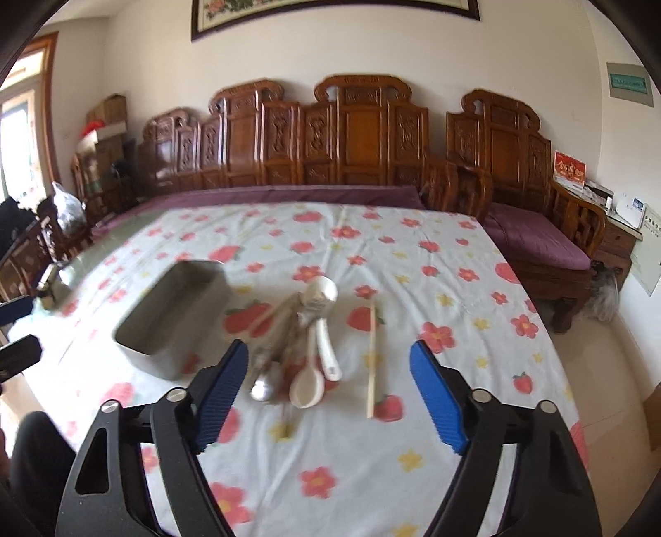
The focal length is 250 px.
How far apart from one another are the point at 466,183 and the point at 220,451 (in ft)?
3.492

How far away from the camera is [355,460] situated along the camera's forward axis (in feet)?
0.660

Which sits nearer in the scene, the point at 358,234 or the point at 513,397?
the point at 513,397

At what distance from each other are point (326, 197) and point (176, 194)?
3.681 ft

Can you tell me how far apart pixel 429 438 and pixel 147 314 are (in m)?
0.436

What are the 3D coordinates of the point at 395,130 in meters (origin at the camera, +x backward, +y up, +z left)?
(-1.132, 0.773, -0.343)

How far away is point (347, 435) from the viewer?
0.225 meters

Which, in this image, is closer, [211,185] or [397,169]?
[397,169]

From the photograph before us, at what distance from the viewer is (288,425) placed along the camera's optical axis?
235 mm

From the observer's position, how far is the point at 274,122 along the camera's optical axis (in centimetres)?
122.9

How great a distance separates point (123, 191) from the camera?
1367 millimetres

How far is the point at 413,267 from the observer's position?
46.5 cm

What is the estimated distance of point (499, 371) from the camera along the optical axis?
0.264 meters

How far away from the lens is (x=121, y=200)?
1.370 m

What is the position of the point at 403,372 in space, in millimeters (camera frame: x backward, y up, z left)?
(-285, -113, -90)

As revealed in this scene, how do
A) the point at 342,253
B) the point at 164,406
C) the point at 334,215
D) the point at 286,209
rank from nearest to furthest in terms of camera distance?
the point at 164,406 < the point at 342,253 < the point at 334,215 < the point at 286,209

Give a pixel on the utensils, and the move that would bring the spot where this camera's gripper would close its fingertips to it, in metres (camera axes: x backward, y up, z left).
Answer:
[307, 390], offset (-0.134, -0.087, 0.025)

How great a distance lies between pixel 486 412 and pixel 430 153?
1365mm

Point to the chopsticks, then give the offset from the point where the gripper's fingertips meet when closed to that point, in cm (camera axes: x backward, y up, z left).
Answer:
(371, 355), offset (-17.7, -6.0, -5.2)
